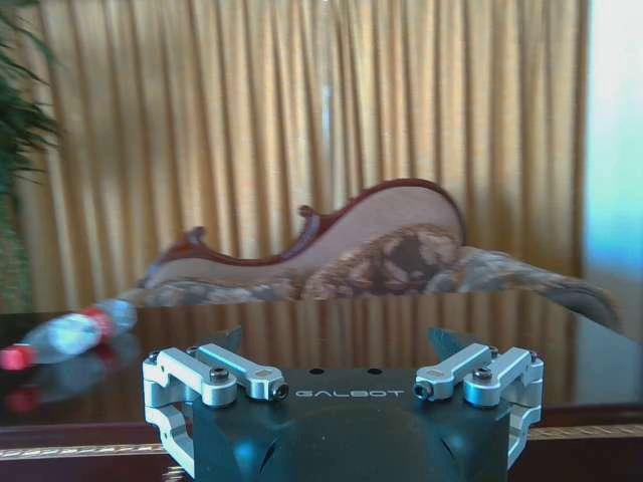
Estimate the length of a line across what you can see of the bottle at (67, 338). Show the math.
Actual size ~ 6.4 cm
Edge pixels: (58, 317), (75, 355)
Apparent size = sqrt((75 - 58)**2 + (355 - 317)**2) = 42 px
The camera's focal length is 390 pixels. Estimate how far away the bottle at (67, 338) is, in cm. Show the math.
Depth = focal length * actual size / apparent size = 390 * 6.4 / 42 = 59.4 cm
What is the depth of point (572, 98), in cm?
244.0
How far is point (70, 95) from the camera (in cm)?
245.1
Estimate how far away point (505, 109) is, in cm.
248.9
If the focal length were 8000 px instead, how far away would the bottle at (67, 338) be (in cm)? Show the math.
Depth = focal length * actual size / apparent size = 8000 * 6.4 / 42 = 1219.0 cm
